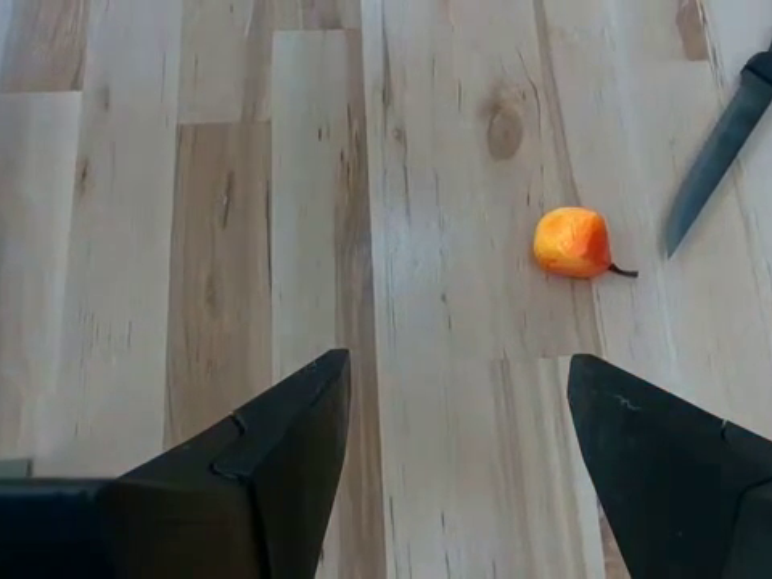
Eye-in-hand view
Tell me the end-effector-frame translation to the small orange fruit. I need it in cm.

5 cm to the right; 0 cm up; 11 cm forward

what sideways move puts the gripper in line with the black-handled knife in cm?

16 cm to the right

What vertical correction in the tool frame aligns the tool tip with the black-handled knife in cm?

7 cm up

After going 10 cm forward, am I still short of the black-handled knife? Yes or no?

yes

